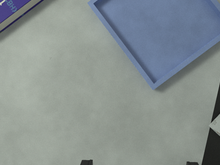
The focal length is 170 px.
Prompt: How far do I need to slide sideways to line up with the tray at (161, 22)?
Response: Looks like 2.9 centimeters to the right.

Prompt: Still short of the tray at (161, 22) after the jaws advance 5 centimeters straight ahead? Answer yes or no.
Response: Yes

